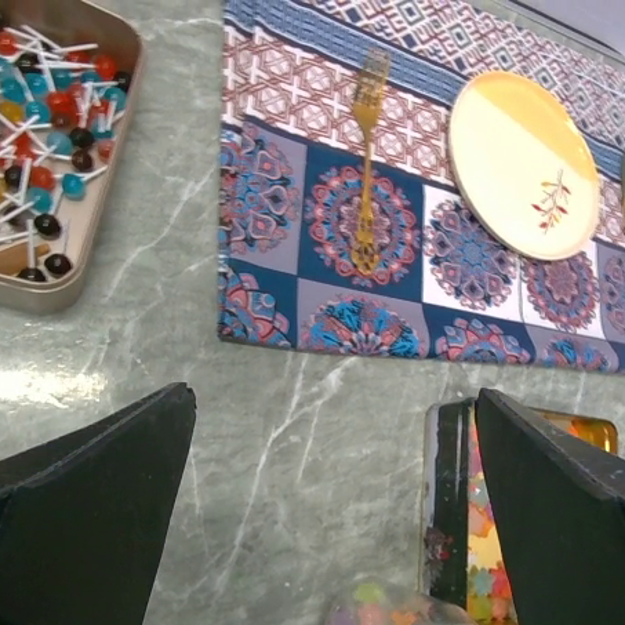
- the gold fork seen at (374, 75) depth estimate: 495 mm
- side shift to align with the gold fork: 18 mm right
